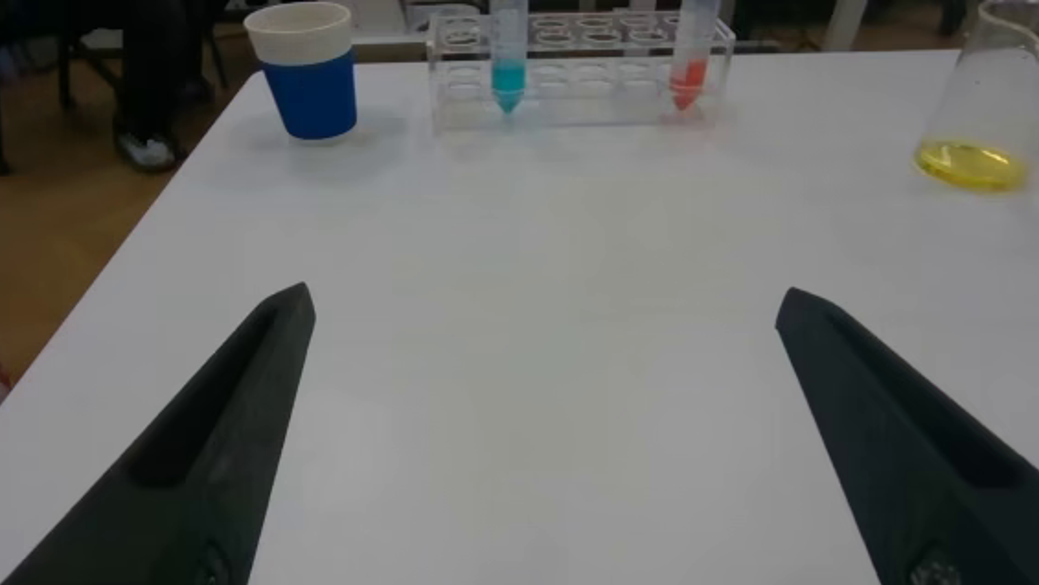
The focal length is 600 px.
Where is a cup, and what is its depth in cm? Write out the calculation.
Position in the image: (298, 34)
Edge pixels: (265, 73), (351, 68)
Span in pixels = √((351 - 265)² + (73 - 68)²) = 86 px
Actual span ≈ 6.3 cm
Depth = focal length · actual span / span in pixels = 600 · 6.3 / 86 = 44.0 cm
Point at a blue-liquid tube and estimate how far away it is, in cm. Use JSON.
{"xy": [512, 91], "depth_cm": 47.4}
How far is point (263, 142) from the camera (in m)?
0.484
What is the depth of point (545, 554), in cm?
23.2
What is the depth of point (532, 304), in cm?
33.8
